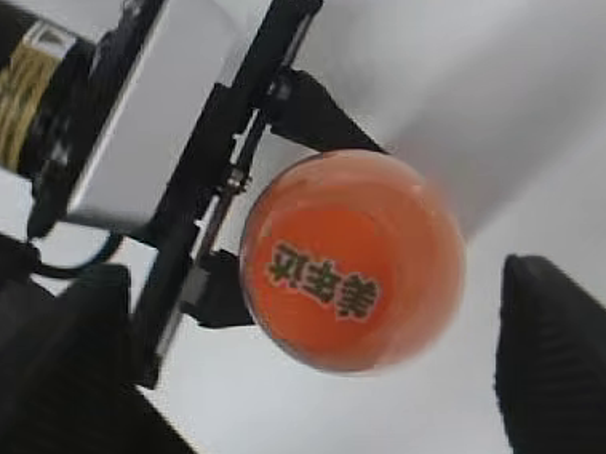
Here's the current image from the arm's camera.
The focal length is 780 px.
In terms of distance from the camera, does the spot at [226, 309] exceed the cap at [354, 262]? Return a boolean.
True
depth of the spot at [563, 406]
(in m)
Roughly 0.096 m from the viewpoint.
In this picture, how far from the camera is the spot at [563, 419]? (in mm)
96 mm or so.
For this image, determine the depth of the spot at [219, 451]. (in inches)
It's 16.0 in away.
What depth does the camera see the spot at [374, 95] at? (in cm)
38.9 cm.
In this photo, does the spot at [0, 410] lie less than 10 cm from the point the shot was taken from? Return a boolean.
True
